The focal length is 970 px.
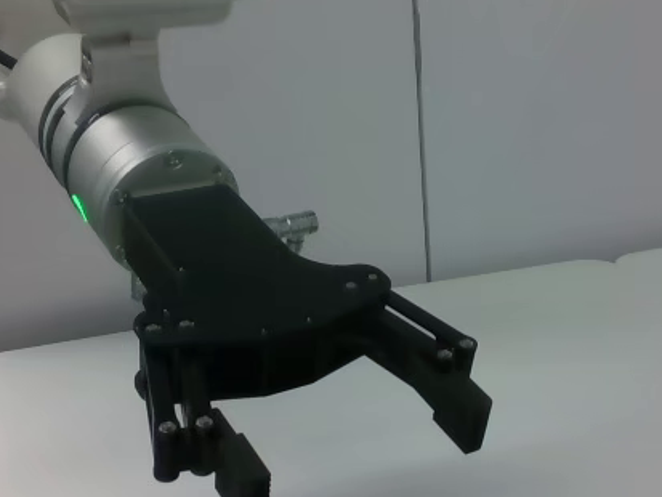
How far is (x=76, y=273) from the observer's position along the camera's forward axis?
0.82 m

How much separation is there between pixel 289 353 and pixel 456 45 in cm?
56.9

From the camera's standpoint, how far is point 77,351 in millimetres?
775

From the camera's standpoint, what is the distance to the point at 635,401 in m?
0.60

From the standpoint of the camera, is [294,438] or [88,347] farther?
[88,347]

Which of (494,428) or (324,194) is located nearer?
(494,428)

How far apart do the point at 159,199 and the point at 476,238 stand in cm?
55.5

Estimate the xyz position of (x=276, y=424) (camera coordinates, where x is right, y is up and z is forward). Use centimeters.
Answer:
(-3.5, -11.2, 61.8)

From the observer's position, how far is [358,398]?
2.116ft

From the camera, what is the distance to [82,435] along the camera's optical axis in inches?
24.63

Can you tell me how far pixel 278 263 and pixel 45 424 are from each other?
1.208 feet

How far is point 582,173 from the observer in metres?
0.89

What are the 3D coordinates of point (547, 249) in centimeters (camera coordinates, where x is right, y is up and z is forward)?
(20.2, -0.1, 90.5)

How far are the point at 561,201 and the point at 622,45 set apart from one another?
0.14 meters

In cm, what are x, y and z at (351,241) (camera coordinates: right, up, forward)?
(1.9, 0.6, 86.4)

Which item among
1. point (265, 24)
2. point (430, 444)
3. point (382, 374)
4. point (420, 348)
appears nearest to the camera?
point (420, 348)

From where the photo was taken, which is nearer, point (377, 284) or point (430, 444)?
point (377, 284)

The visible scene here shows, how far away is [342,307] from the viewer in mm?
323

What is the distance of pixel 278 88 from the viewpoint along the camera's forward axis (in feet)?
2.66

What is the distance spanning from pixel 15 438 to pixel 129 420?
0.07 meters

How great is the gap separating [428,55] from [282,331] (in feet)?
1.84

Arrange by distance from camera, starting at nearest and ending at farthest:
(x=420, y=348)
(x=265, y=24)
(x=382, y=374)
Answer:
(x=420, y=348) < (x=382, y=374) < (x=265, y=24)

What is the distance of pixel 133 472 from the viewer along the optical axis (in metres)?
0.57
